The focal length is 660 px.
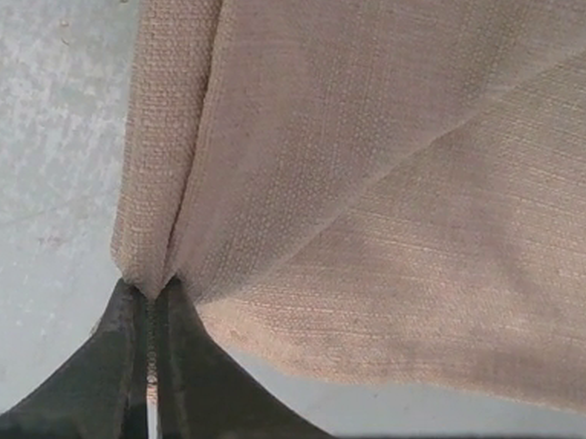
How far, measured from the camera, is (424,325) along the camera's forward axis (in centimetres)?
20.1

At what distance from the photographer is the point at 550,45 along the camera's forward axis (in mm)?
154

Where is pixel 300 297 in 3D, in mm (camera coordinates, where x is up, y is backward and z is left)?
(-22, -193, -1)

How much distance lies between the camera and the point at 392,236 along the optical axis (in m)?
0.186

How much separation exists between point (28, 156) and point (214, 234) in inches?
2.85

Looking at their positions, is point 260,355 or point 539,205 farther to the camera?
point 260,355

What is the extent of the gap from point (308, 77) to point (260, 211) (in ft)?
0.106

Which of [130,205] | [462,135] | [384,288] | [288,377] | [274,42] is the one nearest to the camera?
[130,205]

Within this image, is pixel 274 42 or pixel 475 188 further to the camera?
pixel 475 188

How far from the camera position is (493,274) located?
19.1 centimetres

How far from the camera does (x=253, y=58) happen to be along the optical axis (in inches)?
5.38

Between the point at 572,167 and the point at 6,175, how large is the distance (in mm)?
149

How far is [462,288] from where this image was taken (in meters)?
0.194

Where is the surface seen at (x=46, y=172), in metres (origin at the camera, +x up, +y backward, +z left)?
(0.014, -0.180, 0.070)

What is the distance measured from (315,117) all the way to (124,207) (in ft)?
0.177

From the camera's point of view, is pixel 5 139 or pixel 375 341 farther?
pixel 375 341

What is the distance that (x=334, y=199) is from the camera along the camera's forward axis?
0.168 meters

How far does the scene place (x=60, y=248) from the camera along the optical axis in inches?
7.64

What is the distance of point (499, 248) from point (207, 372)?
11.7 cm

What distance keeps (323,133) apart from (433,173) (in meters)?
0.034

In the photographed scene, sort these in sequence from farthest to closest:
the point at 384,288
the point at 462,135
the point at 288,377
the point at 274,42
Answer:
1. the point at 288,377
2. the point at 384,288
3. the point at 462,135
4. the point at 274,42

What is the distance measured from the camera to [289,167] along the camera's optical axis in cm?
15.6

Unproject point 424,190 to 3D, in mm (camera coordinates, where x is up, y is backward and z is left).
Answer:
(7, -179, -33)
